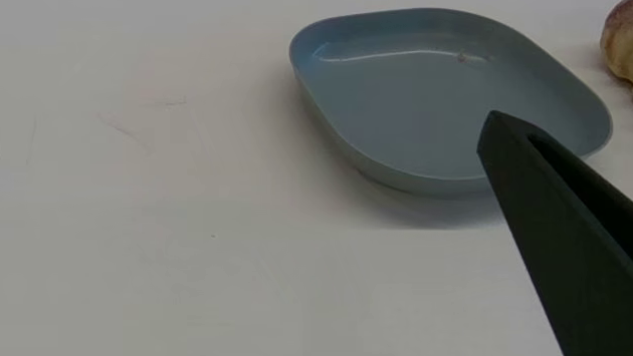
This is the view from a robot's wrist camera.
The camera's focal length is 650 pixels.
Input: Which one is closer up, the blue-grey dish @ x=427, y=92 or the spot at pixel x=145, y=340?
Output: The spot at pixel x=145, y=340.
